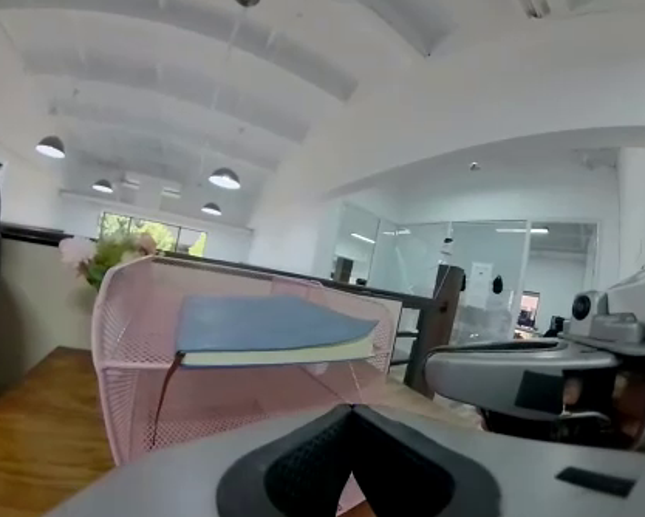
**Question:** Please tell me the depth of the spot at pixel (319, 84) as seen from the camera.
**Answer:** around 3.063 m

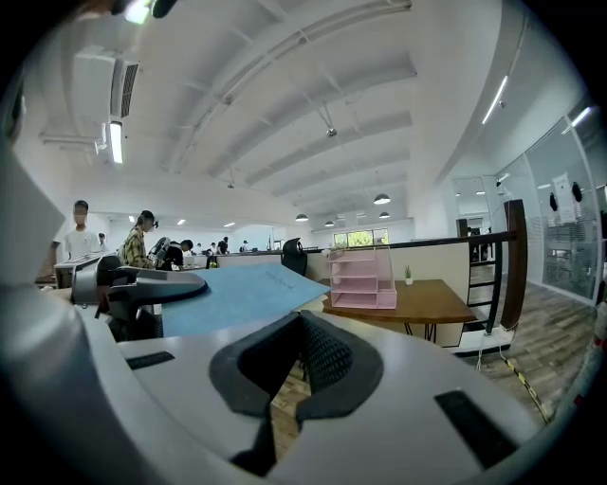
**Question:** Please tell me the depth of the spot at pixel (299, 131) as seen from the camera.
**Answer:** around 2.843 m

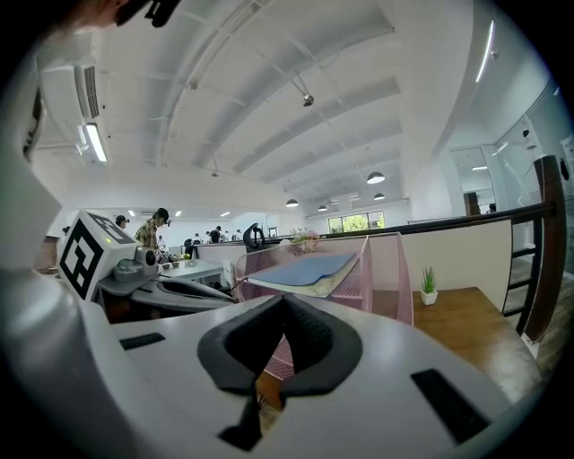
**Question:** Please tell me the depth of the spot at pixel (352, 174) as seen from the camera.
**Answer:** around 5.017 m

